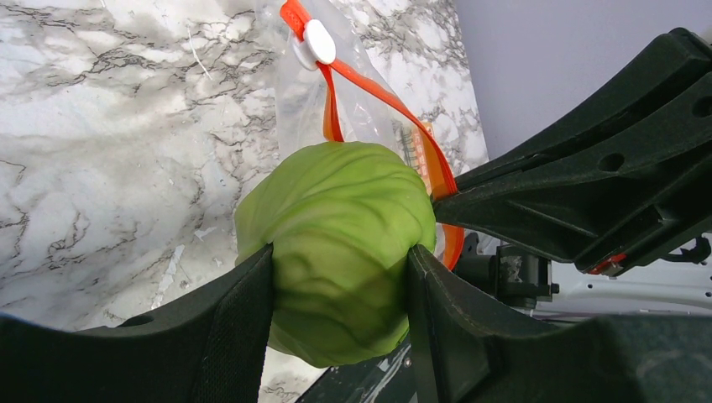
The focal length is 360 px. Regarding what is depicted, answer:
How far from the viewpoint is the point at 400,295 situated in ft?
0.435

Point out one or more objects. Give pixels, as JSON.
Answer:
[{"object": "orange-red zipper", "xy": [378, 93]}]

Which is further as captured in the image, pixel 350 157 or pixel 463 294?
pixel 350 157

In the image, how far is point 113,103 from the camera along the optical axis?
0.779 feet

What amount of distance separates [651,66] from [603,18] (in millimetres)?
591

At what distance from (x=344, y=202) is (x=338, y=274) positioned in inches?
1.03

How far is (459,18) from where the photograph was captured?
2.387 ft

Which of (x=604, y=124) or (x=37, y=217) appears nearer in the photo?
(x=604, y=124)

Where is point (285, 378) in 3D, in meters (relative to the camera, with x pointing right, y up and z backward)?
(-0.066, -0.153, -0.323)

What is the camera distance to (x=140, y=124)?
24.9cm

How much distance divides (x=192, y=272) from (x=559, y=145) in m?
0.250

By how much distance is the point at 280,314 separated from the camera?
0.438 feet

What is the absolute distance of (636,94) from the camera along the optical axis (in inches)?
5.90

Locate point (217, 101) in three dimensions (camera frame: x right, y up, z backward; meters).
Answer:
(-0.115, 0.086, -0.296)

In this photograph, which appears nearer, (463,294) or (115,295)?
(463,294)

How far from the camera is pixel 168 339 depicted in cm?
6.1

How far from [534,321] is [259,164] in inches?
11.22

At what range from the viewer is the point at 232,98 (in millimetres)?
307
